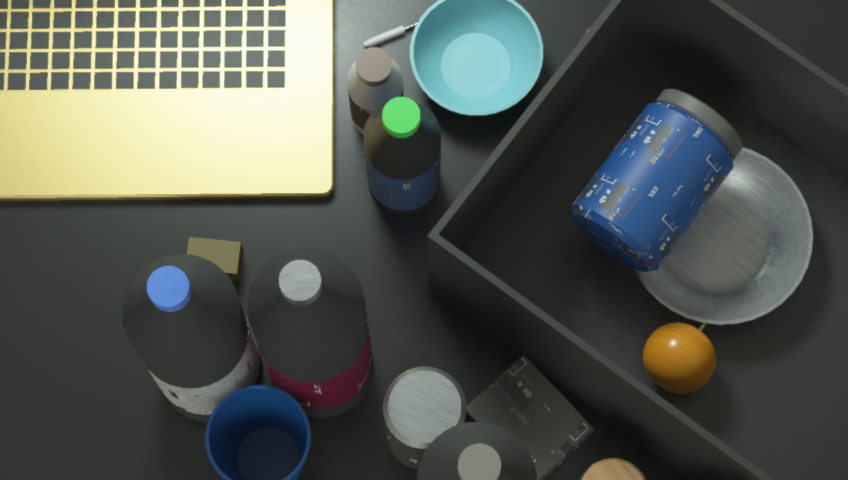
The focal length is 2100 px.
the jar at x=657, y=180 ↔ the bowl at x=738, y=248 distance	0.15m
range to the bowl at x=738, y=248	1.81m
pixel x=467, y=282 depth from viewpoint	1.69m
